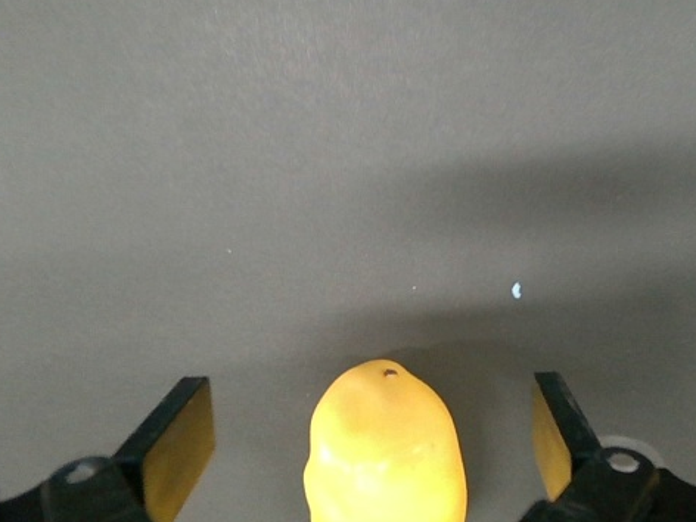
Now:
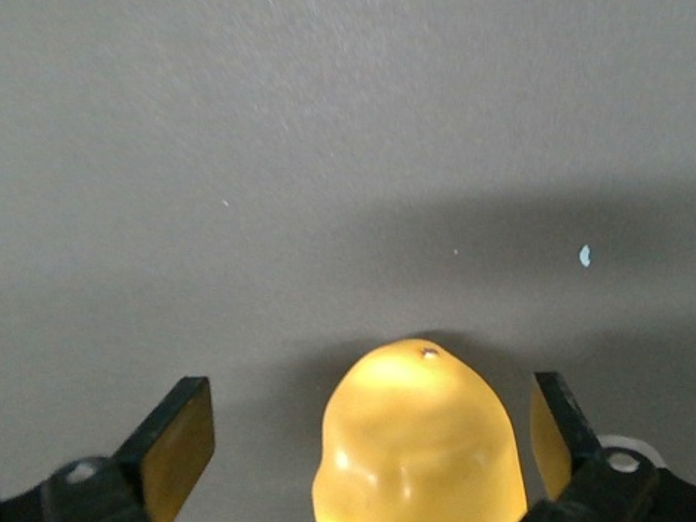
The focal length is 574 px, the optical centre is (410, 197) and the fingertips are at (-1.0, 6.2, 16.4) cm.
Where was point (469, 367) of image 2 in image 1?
[425, 383]
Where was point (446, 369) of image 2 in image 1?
[404, 386]
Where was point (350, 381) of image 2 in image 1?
[328, 396]
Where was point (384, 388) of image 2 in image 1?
[354, 404]
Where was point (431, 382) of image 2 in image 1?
[392, 398]
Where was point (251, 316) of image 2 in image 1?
[250, 302]
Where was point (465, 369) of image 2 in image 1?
[420, 385]
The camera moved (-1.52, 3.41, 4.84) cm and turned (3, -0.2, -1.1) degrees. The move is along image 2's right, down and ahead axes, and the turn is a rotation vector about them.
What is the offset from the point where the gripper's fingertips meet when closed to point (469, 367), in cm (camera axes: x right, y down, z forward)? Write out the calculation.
In image 1: (425, 383)
Lens distortion: small
Without the rotation = (425, 383) rotated by (-3, 0.2, 1.1) degrees = (423, 417)
Disparity in y = 417 − 367 = 50 px
Pixels from centre = 417 − 197 = 220 px
Depth = (focal length × move down − pixels from centre × move ahead) / disparity = (574 × 3.41 − 220 × 4.84) / 50 = (1957.34 − 1064.8) / 50 = 892.54 / 50 = 17.9 cm
Right of the camera = (x − centre x) × depth / focal length = (469 − 410) × 17.9 / 574 = 1.8 cm
Down from the camera = (y − centre y) × depth / focal length = (367 − 197) × 17.9 / 574 = 5.3 cm
Offset = (right, down, depth) − fingertips = (1.8, 5.3, 17.9) − (-1.0, 6.2, 16.4) = (2.8, -0.9, 1.5) cm
If I closed now, would that point be between the fingertips? no
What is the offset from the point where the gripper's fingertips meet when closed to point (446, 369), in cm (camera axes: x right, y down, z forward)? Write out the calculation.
In image 1: (404, 386)
Lens distortion: small
Without the rotation = (404, 386) rotated by (-3, 0.2, 1.1) degrees = (402, 420)
Disparity in y = 420 − 369 = 51 px
Pixels from centre = 420 − 197 = 223 px
Depth = (focal length × move down − pixels from centre × move ahead) / disparity = (574 × 3.41 − 223 × 4.84) / 51 = (1957.34 − 1079.32) / 51 = 878.02 / 51 = 17.2 cm
Right of the camera = (x − centre x) × depth / focal length = (446 − 410) × 17.2 / 574 = 1.1 cm
Down from the camera = (y − centre y) × depth / focal length = (369 − 197) × 17.2 / 574 = 5.2 cm
Offset = (right, down, depth) − fingertips = (1.1, 5.2, 17.2) − (-1.0, 6.2, 16.4) = (2.1, -1.0, 0.8) cm
If I closed now, would that point be between the fingertips? maybe
